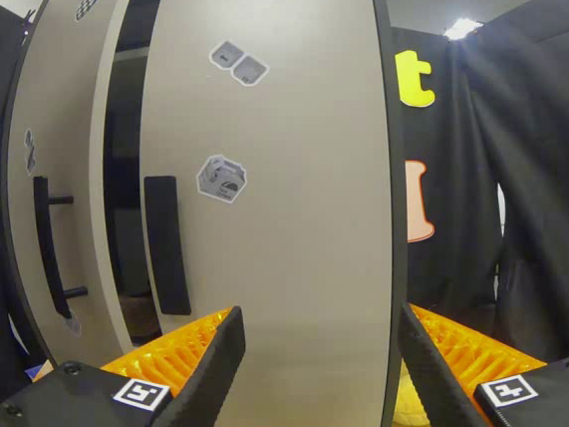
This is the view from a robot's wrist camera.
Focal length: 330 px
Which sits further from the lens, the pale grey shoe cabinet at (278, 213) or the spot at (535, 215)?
The spot at (535, 215).

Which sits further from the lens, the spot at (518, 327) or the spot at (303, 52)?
The spot at (518, 327).

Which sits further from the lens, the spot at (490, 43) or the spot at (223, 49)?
The spot at (490, 43).

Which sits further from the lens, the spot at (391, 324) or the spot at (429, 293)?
The spot at (429, 293).

